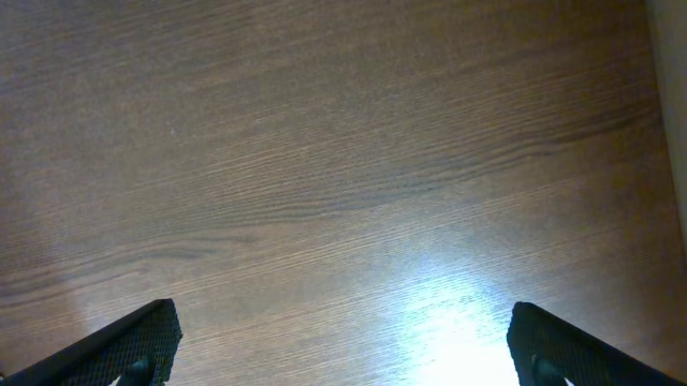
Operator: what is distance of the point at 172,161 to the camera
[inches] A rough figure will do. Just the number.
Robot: 12
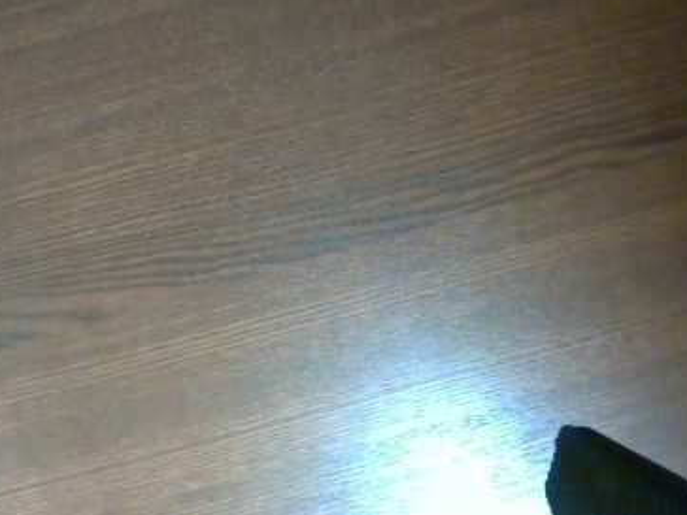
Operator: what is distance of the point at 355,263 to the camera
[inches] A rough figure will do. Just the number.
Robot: 12
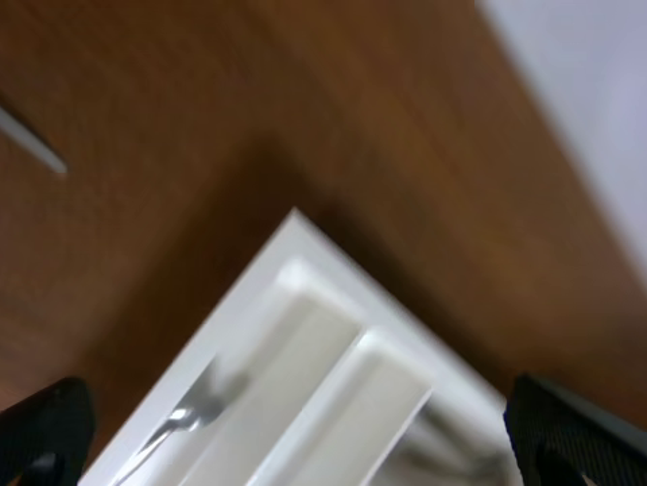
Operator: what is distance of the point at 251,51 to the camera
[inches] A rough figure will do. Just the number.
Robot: 11
